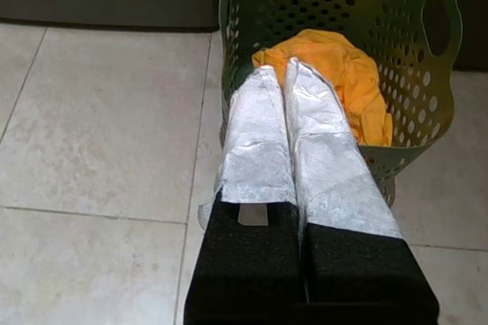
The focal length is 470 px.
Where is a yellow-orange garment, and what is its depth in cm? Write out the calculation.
Position in the image: (319, 48)
Edges: (285, 41), (391, 119)
Span in the image = √((391 - 285)² + (119 - 41)²) = 132 px
Actual span ≈ 20.4 cm
Distance from the camera = focal length × actual span / span in the image = 470 × 20.4 / 132 = 72.6 cm
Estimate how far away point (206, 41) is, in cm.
98.5
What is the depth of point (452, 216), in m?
0.803
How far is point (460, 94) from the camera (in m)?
0.965
